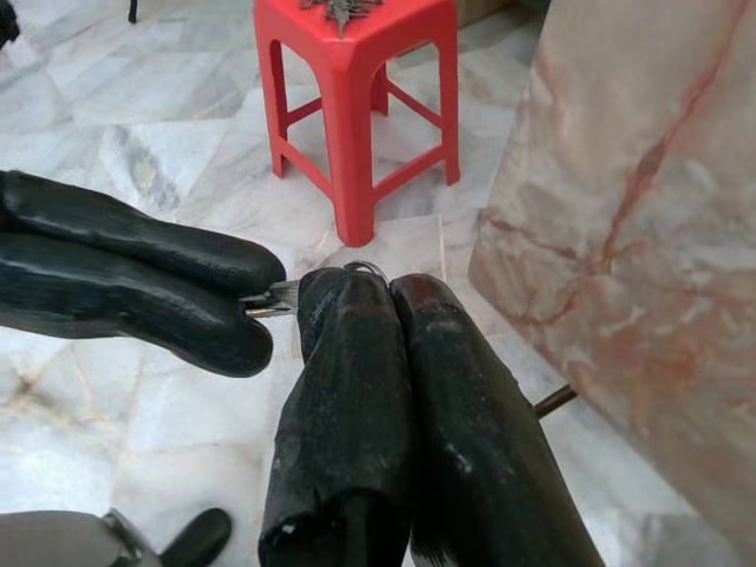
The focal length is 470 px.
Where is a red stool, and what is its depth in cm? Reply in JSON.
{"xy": [347, 65], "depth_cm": 71.8}
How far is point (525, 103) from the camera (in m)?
0.447
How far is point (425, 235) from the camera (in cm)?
102.0
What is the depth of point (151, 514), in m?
0.742
